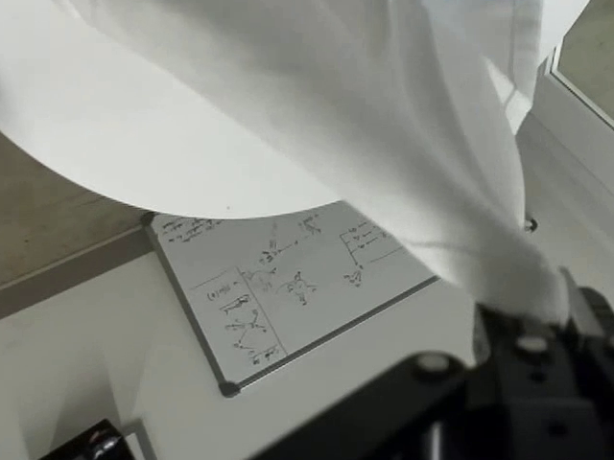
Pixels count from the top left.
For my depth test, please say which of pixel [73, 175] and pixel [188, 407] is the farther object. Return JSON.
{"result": "pixel [188, 407]"}
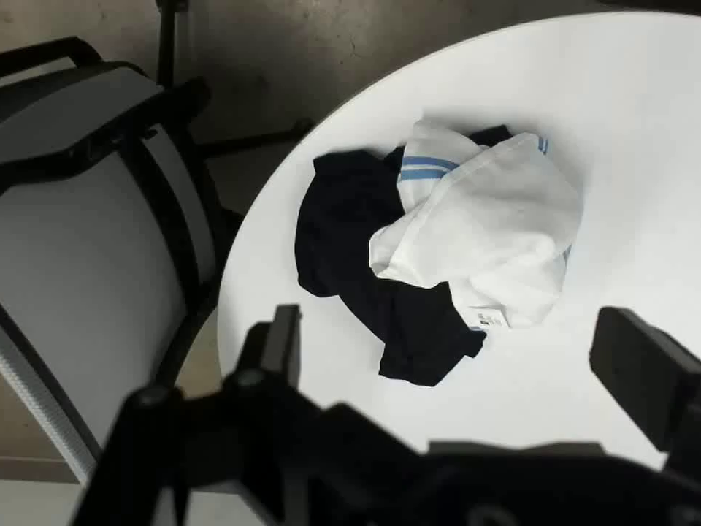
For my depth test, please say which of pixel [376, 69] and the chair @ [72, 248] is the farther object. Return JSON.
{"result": "pixel [376, 69]"}
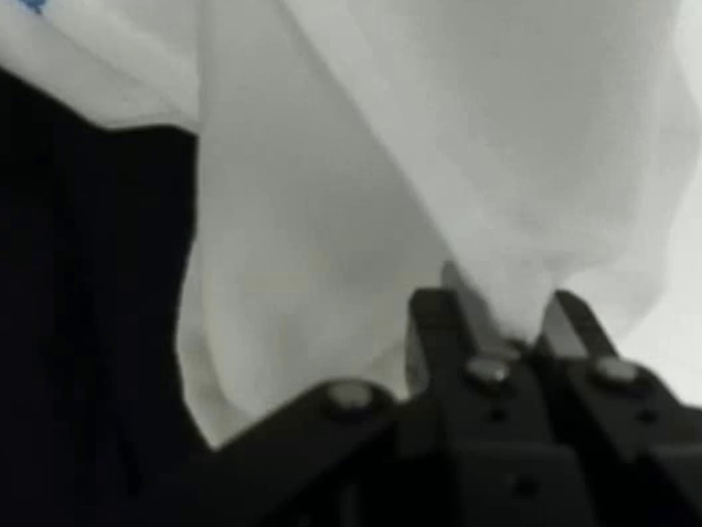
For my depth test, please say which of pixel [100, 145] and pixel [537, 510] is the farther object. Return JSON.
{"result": "pixel [100, 145]"}
